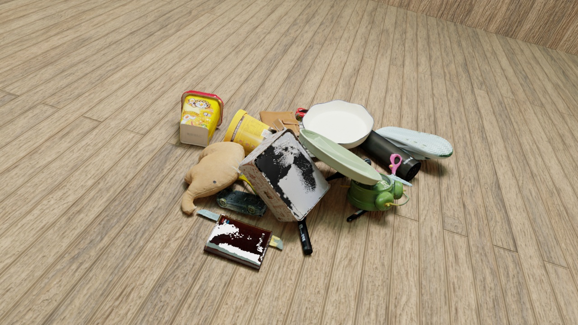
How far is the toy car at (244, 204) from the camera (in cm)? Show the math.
Opposite edges: (216, 195), (267, 208)
True size parallel to the image plane ≈ 12.0 cm
Size in pixels = sqrt((267 - 216)^2 + (208 - 195)^2) = 53 px
Focal length ≈ 410 px
Distance from the camera = focal length * true size / size in pixels = 410 * 12.0 / 53 = 92.8 cm
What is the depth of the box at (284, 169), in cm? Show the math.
Opposite edges: (260, 143), (311, 210)
True size parallel to the image plane ≈ 19.9 cm
Size in pixels = sqrt((311 - 260)^2 + (210 - 143)^2) = 84 px
Distance from the camera = focal length * true size / size in pixels = 410 * 19.9 / 84 = 97.1 cm
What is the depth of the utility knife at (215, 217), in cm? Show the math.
Opposite edges: (200, 209), (283, 245)
True size parallel to the image plane ≈ 19.8 cm
Size in pixels = sqrt((283 - 200)^2 + (245 - 209)^2) = 90 px
Distance from the camera = focal length * true size / size in pixels = 410 * 19.8 / 90 = 90.2 cm
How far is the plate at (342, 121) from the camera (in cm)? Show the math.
Opposite edges: (311, 107), (369, 134)
True size parallel to the image plane ≈ 18.7 cm
Size in pixels = sqrt((369 - 311)^2 + (134 - 107)^2) = 64 px
Distance from the camera = focal length * true size / size in pixels = 410 * 18.7 / 64 = 119.8 cm
